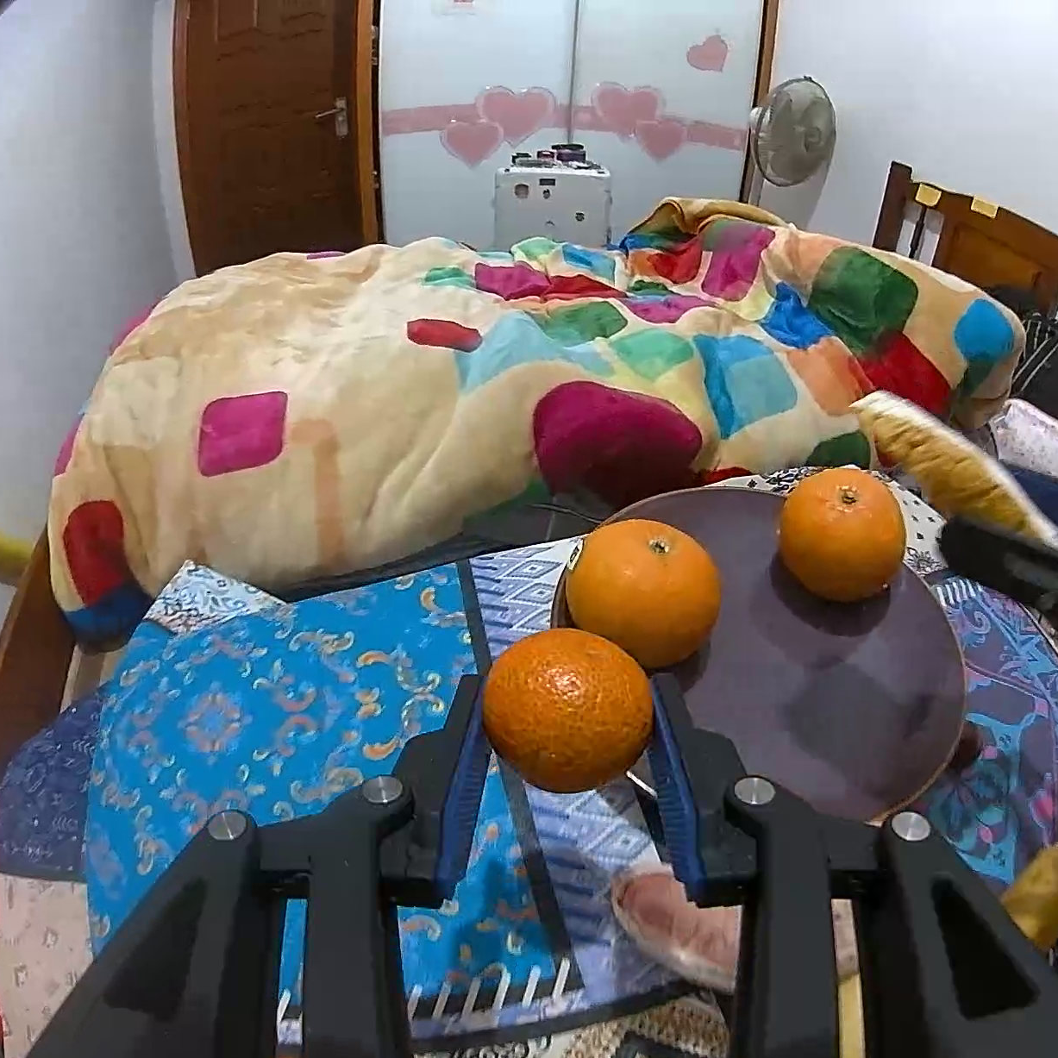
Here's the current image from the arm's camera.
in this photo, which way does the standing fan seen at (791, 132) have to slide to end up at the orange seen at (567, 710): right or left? Left.
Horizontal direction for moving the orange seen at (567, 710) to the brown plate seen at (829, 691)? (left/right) Right.
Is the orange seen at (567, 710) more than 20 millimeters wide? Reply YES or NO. YES.
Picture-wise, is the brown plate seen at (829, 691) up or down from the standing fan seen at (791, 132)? Down.
